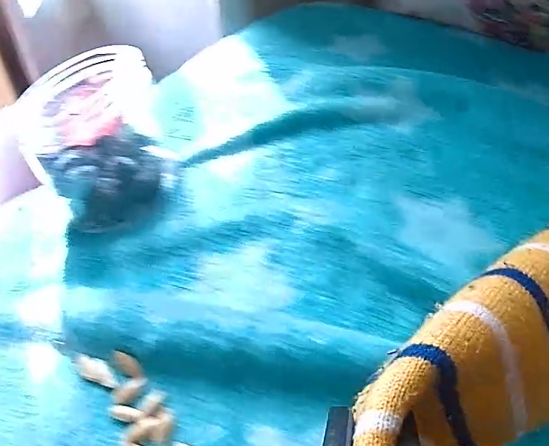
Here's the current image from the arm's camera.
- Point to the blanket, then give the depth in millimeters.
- (300, 219), 232 millimeters
